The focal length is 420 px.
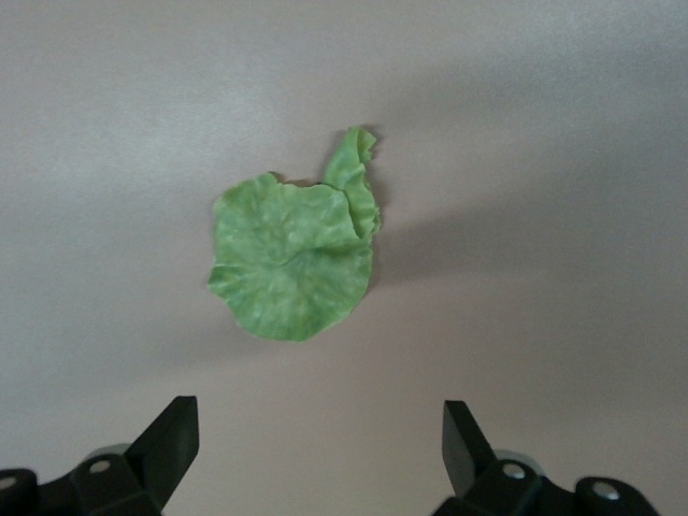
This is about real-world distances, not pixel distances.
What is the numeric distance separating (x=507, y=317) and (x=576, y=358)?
0.062m

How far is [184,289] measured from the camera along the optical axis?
0.282 m

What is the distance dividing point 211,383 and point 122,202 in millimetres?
140

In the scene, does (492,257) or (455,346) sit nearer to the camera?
(492,257)

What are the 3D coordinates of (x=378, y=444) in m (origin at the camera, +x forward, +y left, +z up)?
(0.321, -0.024, -0.140)

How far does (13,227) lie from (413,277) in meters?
0.263

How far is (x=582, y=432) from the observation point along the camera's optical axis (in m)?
0.314

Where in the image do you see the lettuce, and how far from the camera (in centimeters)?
(292, 259), 26.4 centimeters

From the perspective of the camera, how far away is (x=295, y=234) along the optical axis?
9.99 inches

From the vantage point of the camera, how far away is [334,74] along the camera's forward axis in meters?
0.237

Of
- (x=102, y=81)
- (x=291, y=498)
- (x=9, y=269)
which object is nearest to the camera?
(x=102, y=81)

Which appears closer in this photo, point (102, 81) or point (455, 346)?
point (102, 81)

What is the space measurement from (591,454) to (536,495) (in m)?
0.282

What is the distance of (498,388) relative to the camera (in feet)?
0.993

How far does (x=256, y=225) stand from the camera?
25.4 centimetres

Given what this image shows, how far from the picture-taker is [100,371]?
0.303 metres

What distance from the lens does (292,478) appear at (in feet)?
1.093

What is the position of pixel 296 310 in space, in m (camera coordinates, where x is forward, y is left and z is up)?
(0.274, 0.034, -0.031)
